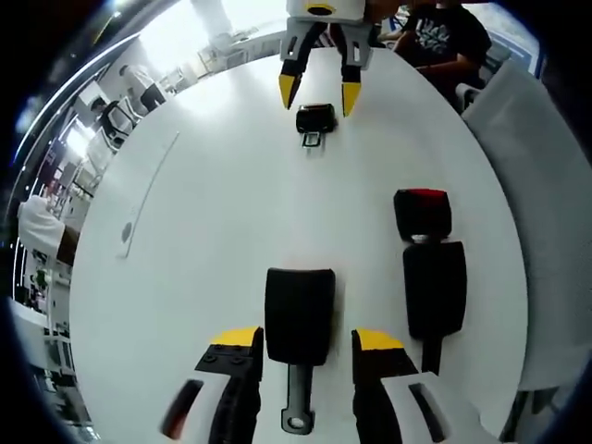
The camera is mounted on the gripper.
For this photo, is the spot at pixel [195, 339] or the spot at pixel [189, 270] closer to the camera?
=> I'd say the spot at pixel [195, 339].
between the spot at pixel [250, 116] and the spot at pixel [194, 237] which is further from camera
=> I think the spot at pixel [250, 116].
How far into the scene is the spot at pixel [245, 243], counting from the camera (centimeters)?
=> 19.7 centimeters.
The spot at pixel [253, 318] — depth (centimeters)?
=> It's roughly 16.7 centimeters from the lens.
What's the spatial distance between the spot at pixel [295, 248] and the spot at pixel [245, 243] (centimeters)?
=> Straight line: 5.4 centimeters.
Need depth of the spot at pixel [295, 248] from the camera. In centimeters, please.
=> Roughly 18.5 centimeters from the viewpoint.
